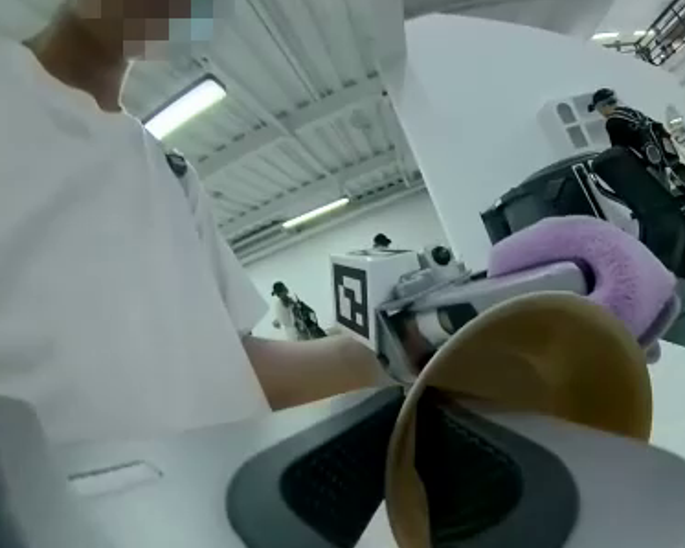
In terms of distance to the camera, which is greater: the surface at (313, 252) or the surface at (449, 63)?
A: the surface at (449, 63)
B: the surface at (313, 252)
B
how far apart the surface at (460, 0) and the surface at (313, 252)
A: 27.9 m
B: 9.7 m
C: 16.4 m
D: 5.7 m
D
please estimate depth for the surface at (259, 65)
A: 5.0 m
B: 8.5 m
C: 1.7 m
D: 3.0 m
C
